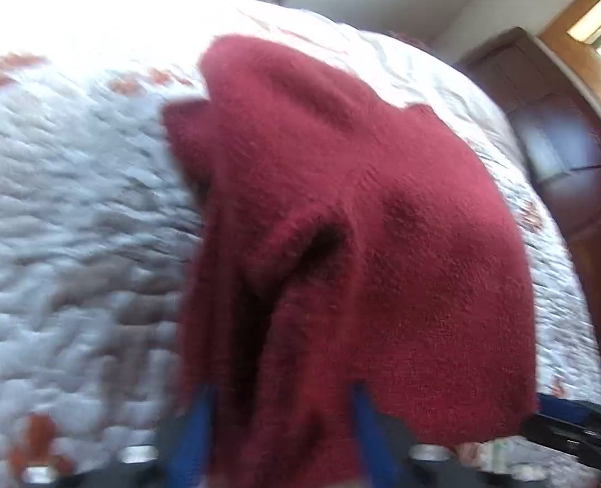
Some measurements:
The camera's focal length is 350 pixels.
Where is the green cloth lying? The cloth is red, and lies on the quilt.
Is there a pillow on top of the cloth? No, nothing is lying on top of the cloth.
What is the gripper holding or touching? The gripper seems to be at the near edge of the red cloth, but blur makes it unclear whether it is gripping it.
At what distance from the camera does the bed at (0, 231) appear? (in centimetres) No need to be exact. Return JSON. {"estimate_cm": 17}
